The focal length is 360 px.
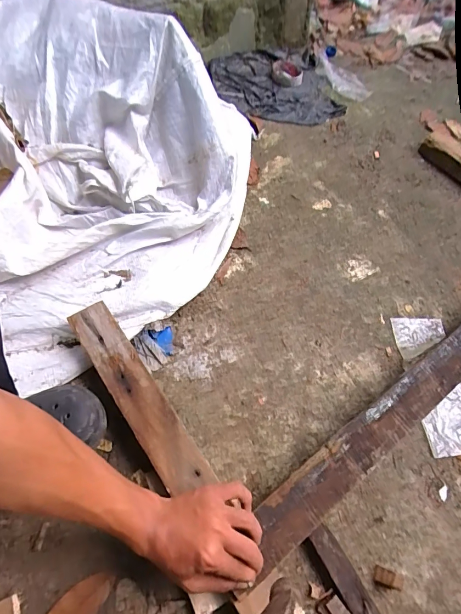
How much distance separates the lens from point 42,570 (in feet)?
1.493

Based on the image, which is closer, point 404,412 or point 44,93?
point 404,412

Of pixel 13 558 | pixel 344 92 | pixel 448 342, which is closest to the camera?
pixel 13 558

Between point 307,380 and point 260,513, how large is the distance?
22.0 cm

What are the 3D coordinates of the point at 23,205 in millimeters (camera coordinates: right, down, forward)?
(-346, -169, 601)

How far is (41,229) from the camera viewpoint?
2.072 feet

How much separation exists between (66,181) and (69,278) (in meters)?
0.208

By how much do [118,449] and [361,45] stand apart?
1.395 metres

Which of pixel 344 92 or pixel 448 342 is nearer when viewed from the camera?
pixel 448 342

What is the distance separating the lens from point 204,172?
684 mm

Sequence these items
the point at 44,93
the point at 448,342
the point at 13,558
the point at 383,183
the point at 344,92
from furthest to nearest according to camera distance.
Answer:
the point at 344,92
the point at 383,183
the point at 44,93
the point at 448,342
the point at 13,558

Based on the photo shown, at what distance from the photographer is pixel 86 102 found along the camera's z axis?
2.189 feet

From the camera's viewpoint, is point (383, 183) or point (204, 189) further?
point (383, 183)

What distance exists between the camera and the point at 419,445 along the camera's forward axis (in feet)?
1.826

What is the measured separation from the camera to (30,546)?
46.4cm

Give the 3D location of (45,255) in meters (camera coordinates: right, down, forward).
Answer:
(-0.305, -0.084, 0.592)

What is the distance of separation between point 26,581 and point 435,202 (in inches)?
39.64

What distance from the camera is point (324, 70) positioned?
1.066 meters

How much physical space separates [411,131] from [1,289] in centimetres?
102.7

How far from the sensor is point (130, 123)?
0.689 metres

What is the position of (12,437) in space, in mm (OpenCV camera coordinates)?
(-156, 93, 258)

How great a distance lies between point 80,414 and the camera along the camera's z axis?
0.465 meters

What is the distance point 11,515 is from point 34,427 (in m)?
0.311
